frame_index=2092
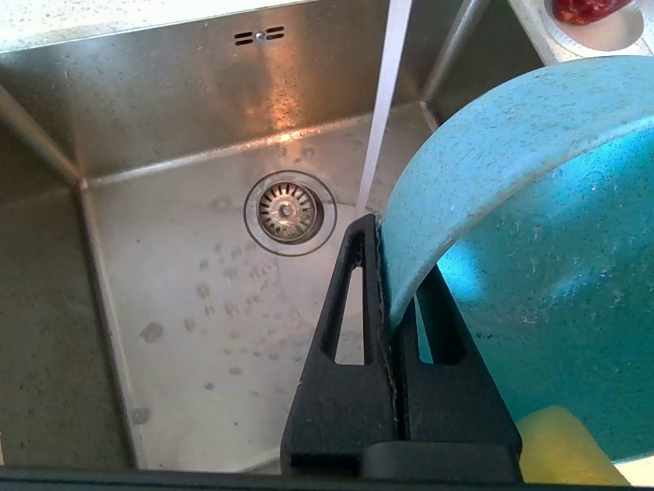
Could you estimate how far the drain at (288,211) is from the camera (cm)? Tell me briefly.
The drain at (288,211) is at a depth of 56.2 cm.
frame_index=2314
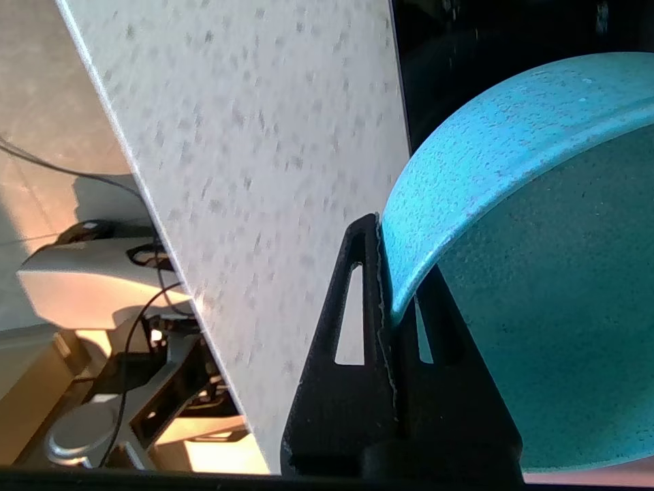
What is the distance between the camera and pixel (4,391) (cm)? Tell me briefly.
Pixel (4,391) has a depth from the camera of 107.9 cm.
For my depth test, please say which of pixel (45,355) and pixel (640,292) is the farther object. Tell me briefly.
For pixel (45,355) versus pixel (640,292), the deeper object is pixel (45,355).
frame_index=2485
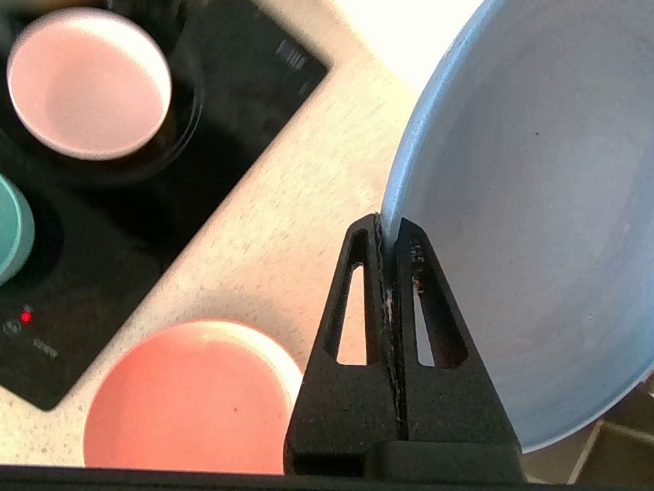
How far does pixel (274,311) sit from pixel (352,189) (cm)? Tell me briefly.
distance from pixel (352,189) to pixel (274,311) is roughly 16.2 cm
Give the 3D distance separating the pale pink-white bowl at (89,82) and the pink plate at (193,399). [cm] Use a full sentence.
The pale pink-white bowl at (89,82) and the pink plate at (193,399) sit about 31.0 cm from each other.
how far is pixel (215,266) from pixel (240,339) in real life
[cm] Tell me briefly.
The Euclidean distance from pixel (240,339) to pixel (215,266) measures 7.8 cm.
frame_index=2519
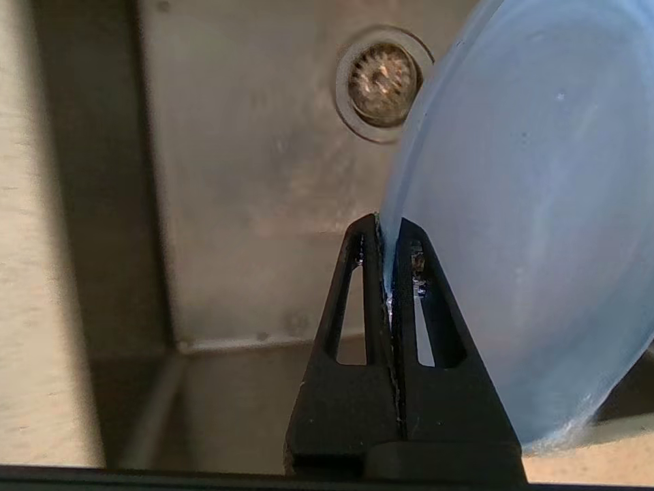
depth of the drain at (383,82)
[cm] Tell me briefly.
The depth of the drain at (383,82) is 46.4 cm.
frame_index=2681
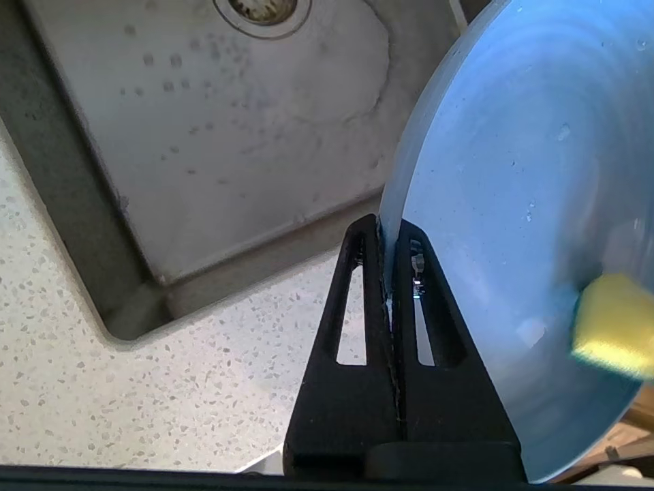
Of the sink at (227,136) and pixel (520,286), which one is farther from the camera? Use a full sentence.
From the camera's viewpoint, the farther of pixel (520,286) and the sink at (227,136) is the sink at (227,136).
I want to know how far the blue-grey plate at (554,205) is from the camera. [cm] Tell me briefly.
The depth of the blue-grey plate at (554,205) is 20.8 cm.
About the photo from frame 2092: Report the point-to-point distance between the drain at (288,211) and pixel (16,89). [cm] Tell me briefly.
The drain at (288,211) and pixel (16,89) are 29.7 cm apart.
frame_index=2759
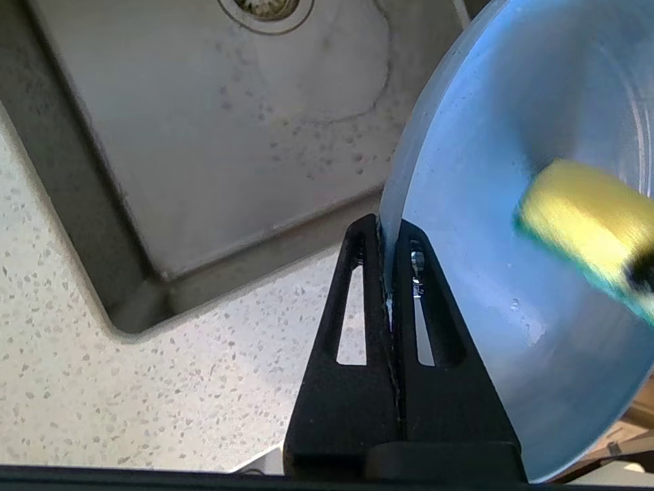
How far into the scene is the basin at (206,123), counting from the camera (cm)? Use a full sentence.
Seen from the camera, the basin at (206,123) lies at a depth of 49.3 cm.
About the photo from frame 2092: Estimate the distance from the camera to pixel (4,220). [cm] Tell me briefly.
From the lens, pixel (4,220) is about 35.9 cm away.
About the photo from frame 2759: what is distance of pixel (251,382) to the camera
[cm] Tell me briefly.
The z-distance from the camera to pixel (251,382) is 29.5 cm.
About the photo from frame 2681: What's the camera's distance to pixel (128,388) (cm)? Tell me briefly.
Pixel (128,388) has a depth from the camera of 27.5 cm.
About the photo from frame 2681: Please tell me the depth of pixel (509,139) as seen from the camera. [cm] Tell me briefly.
Along the camera's viewing axis, pixel (509,139) is 18.3 cm out.
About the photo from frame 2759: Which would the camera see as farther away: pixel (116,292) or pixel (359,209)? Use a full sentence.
Given pixel (116,292) and pixel (359,209), the farther one from the lens is pixel (359,209).
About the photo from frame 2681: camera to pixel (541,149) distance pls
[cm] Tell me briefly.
The range from the camera to pixel (541,149) is 19.4 cm.
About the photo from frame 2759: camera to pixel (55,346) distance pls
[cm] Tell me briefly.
The range from the camera to pixel (55,346) is 26.3 cm.
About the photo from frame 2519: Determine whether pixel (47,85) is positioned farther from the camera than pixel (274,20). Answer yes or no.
no
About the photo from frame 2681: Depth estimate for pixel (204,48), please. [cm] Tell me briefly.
Measured from the camera, pixel (204,48) is 49.5 cm away.
